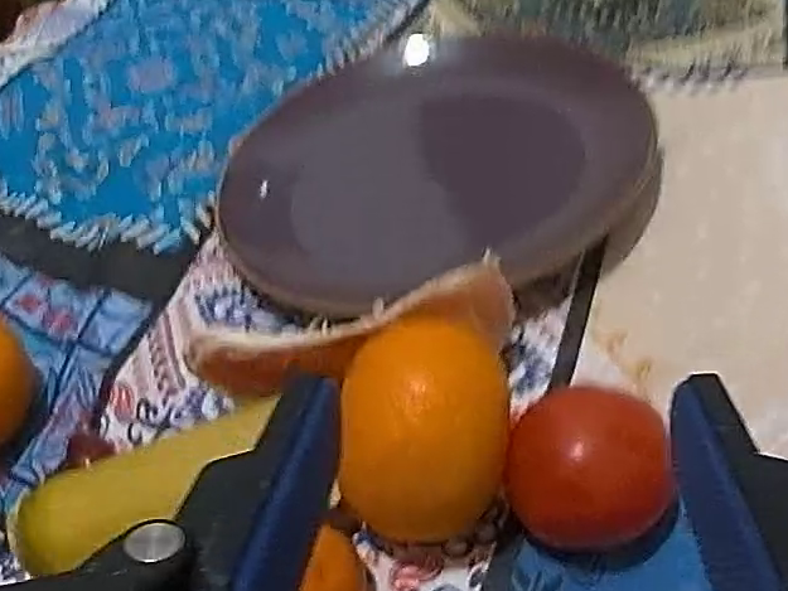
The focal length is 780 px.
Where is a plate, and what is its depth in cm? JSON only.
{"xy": [428, 158], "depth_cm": 35.5}
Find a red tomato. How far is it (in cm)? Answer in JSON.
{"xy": [588, 475], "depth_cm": 19.5}
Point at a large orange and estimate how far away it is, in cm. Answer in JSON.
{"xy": [428, 391], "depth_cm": 19.8}
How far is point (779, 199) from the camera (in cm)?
30.7
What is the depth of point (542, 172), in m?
0.334
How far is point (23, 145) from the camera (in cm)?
39.0
